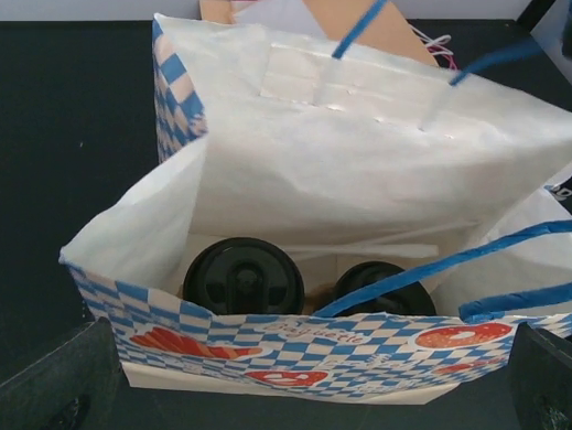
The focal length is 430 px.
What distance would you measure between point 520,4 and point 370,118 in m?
0.792

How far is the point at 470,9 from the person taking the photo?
80.0 cm

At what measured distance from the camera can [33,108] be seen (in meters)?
0.495

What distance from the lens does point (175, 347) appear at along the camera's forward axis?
0.714 feet

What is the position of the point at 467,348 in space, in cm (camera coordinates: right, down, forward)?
(9.6, 7.1, 22.5)

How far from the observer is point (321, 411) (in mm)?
403

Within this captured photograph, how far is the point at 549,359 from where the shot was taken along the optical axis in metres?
0.077

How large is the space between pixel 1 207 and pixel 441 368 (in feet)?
1.386

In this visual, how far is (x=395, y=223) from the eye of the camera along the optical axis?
1.239 ft

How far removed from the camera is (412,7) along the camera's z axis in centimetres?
75.0

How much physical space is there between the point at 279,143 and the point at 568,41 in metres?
0.179

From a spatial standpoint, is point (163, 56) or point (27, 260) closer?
point (163, 56)

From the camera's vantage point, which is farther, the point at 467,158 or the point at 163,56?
the point at 467,158

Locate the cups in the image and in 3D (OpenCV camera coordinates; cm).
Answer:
(243, 276), at (-3.0, 4.4, 31.6)

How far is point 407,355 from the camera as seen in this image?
224 millimetres

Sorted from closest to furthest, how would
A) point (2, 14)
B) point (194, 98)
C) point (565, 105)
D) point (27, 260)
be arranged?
point (194, 98)
point (27, 260)
point (2, 14)
point (565, 105)

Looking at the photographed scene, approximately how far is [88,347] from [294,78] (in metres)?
0.198

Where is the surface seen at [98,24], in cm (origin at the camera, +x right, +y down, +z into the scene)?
(-25.0, -25.5, 58.0)
